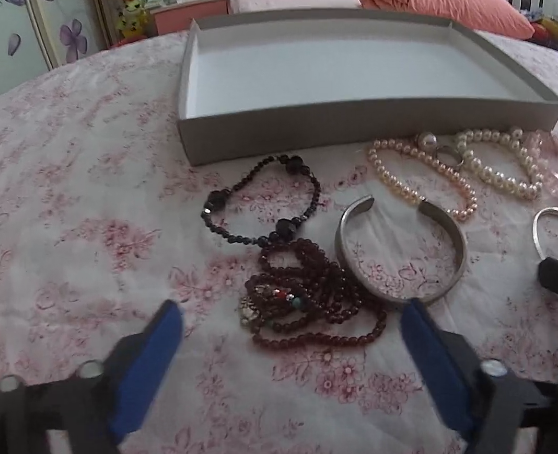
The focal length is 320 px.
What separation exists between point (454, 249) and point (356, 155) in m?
0.082

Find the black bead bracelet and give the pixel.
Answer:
(263, 204)

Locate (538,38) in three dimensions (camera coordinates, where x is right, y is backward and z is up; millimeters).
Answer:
(1782, -1372, 1300)

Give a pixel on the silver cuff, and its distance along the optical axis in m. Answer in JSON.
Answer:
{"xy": [399, 251], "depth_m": 0.150}

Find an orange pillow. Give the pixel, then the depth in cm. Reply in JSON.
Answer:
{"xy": [446, 6], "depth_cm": 89.1}

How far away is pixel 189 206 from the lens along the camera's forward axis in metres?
0.172

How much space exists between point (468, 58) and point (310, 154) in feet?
0.906

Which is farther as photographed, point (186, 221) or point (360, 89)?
point (360, 89)

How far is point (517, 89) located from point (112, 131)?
38.7cm

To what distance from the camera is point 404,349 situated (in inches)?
4.78

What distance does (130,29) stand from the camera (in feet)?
5.212

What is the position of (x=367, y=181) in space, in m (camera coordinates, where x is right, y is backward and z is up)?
(0.051, -0.178, 0.026)

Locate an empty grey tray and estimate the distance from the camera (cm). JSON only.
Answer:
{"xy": [368, 123], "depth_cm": 18.4}

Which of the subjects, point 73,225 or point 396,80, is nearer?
point 73,225

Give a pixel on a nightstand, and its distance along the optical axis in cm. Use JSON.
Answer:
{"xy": [190, 11], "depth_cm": 150.9}

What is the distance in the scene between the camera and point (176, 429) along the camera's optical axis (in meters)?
0.105

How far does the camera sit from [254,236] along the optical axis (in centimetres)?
15.8

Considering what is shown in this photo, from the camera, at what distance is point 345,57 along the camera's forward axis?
276 mm

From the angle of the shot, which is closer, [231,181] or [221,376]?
[221,376]

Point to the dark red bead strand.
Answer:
(310, 301)

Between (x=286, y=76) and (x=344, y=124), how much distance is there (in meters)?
0.102

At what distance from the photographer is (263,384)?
0.116m

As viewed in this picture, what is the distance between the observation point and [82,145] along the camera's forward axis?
214 millimetres
